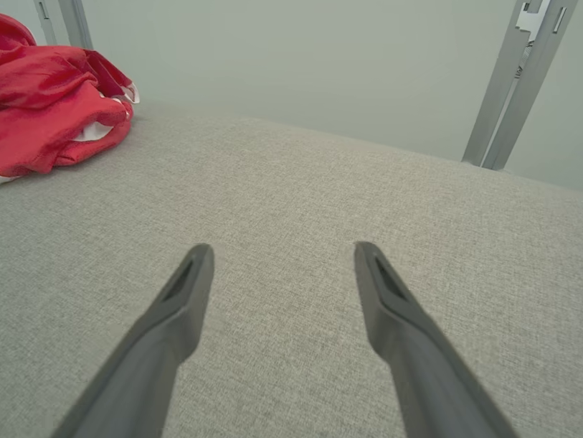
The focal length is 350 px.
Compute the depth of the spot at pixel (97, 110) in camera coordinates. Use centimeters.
34.7 cm
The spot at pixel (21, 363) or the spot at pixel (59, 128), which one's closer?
the spot at pixel (21, 363)
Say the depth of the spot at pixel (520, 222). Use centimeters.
30.4 cm
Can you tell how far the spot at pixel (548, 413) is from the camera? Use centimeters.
17.8 cm
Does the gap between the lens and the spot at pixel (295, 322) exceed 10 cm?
yes
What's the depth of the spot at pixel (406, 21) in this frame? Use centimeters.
61.2 cm
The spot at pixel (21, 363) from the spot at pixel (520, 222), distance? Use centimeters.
37.6 cm
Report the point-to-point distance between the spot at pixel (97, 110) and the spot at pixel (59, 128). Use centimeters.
3.9 cm
